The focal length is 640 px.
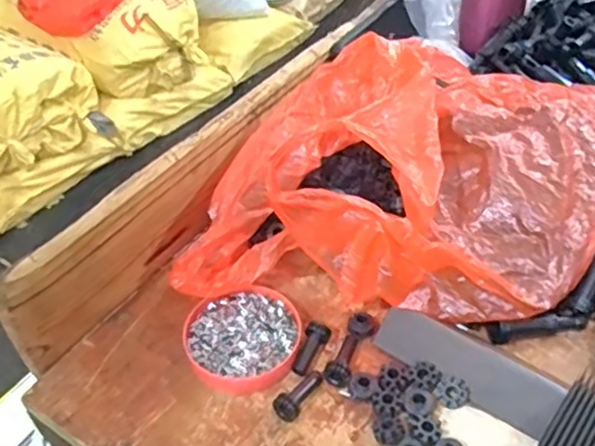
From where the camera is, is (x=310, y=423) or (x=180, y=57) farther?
(x=180, y=57)

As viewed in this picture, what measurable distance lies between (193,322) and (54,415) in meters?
0.11

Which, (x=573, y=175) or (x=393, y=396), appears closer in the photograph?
(x=393, y=396)

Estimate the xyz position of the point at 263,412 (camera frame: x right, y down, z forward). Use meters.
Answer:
(-0.022, 0.125, 0.418)

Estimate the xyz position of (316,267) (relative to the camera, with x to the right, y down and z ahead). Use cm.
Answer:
(1.5, 3.5, 50.3)

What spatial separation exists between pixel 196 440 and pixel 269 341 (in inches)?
3.36

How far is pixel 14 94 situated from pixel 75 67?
19.3 centimetres

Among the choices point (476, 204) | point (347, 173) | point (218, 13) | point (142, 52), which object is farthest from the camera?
point (218, 13)

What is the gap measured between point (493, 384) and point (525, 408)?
24 millimetres

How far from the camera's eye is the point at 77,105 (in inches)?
69.02

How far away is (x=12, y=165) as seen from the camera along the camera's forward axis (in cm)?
169.1

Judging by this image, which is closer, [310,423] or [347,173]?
[310,423]

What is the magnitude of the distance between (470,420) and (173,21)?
1705 mm

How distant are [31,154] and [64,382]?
141.5 centimetres

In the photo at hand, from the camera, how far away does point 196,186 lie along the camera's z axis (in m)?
0.52

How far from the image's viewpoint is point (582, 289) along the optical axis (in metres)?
0.46

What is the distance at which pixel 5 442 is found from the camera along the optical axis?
135.4 cm

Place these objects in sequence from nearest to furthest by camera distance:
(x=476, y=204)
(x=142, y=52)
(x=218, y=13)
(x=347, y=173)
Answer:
(x=476, y=204)
(x=347, y=173)
(x=142, y=52)
(x=218, y=13)

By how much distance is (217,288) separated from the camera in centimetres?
45.7

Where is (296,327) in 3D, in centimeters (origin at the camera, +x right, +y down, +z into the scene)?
(-0.1, 7.5, 45.7)

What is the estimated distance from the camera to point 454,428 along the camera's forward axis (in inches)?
15.92

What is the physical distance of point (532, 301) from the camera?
16.95 inches

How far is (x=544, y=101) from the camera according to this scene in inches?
19.35
